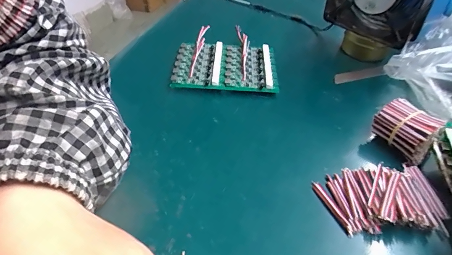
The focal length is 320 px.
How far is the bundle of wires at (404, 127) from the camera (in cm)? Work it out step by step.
Edges: (376, 112), (430, 147)
True size ≈ 6.0 cm
Size in the image = sqrt((430 - 376)^2 + (147 - 112)^2) = 64 px
Depth = focal length * true size / size in the image = 320 * 6.0 / 64 = 30.0 cm
